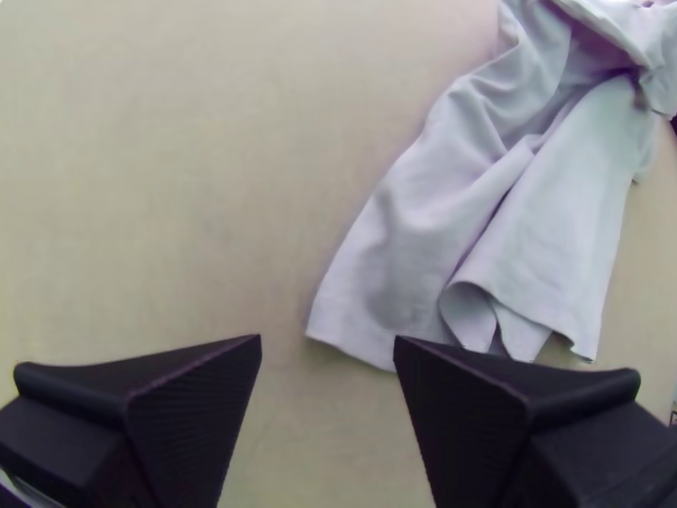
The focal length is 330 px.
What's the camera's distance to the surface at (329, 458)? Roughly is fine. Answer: around 0.15 metres
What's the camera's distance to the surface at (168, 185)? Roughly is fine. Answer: around 0.14 metres
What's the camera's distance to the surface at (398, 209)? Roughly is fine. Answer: around 0.14 metres
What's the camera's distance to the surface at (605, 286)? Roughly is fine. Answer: around 0.19 metres
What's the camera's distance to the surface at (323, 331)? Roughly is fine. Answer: around 0.14 metres
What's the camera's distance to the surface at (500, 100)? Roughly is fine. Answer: around 0.17 metres
